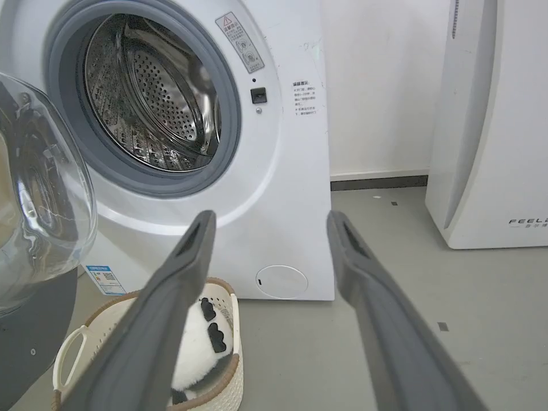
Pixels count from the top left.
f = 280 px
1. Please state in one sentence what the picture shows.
The picture shows a gripper's two grey fingers in front of an open white front-loading washing machine, with a woven basket containing a soft white and black item on the floor.
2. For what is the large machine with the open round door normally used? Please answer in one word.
Laundry
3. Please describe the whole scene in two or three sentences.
A white front-loading washing machine stands with its round door open, revealing an empty-looking metal drum. Below the door, a light-coloured woven basket with brown trim holds a soft white item with black details. Two grey gripper fingers extend into the foreground, and another white appliance stands to the right on a grey floor.
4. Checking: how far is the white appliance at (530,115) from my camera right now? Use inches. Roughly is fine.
20 in.
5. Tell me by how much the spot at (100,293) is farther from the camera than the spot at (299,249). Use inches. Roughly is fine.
9 in.
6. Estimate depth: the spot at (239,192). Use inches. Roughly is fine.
20 in.
